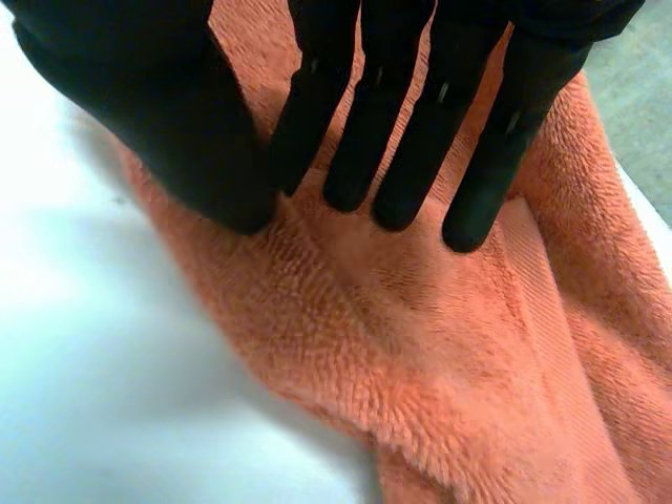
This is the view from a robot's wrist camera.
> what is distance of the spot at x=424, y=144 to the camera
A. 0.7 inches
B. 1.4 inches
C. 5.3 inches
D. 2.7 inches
C. 5.3 inches
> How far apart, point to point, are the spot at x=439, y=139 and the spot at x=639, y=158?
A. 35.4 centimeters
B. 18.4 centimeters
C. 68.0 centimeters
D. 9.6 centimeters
C. 68.0 centimeters
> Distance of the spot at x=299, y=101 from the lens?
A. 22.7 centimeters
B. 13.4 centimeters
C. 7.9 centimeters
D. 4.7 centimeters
B. 13.4 centimeters
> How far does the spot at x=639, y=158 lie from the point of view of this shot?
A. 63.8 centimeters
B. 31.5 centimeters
A. 63.8 centimeters
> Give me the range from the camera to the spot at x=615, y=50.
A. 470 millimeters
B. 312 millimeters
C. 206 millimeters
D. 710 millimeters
D. 710 millimeters
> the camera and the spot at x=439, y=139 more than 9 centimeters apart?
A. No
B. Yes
B. Yes
